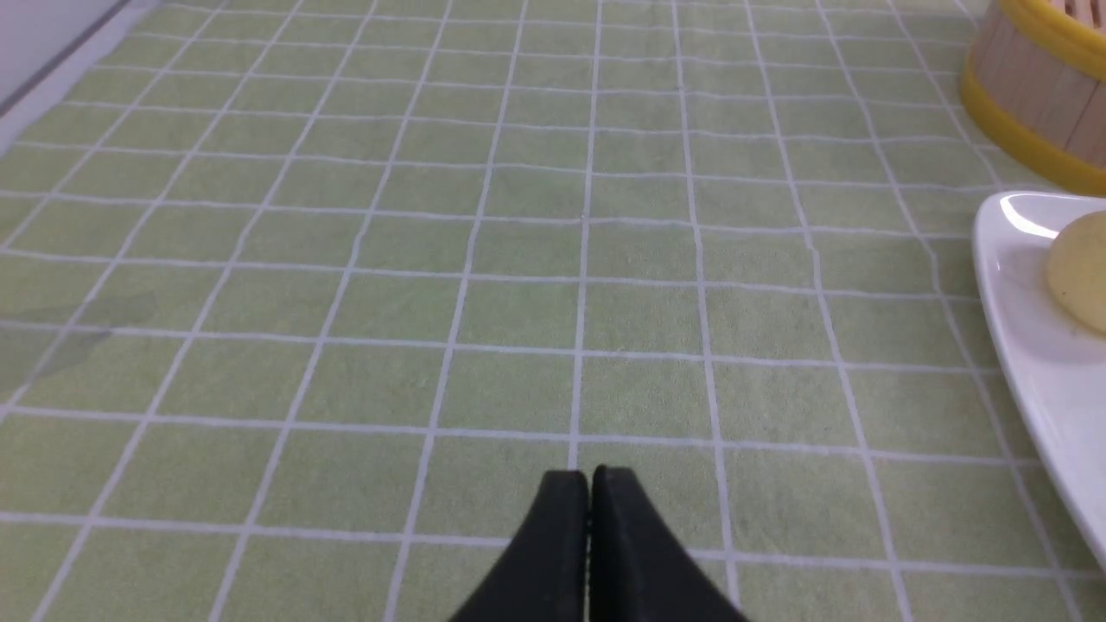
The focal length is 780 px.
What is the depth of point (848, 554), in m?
0.227
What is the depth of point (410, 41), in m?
0.462
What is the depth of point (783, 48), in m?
0.461
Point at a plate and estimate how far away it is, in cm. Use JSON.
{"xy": [1050, 348], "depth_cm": 27.9}
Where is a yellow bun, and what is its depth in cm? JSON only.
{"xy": [1077, 253], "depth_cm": 27.8}
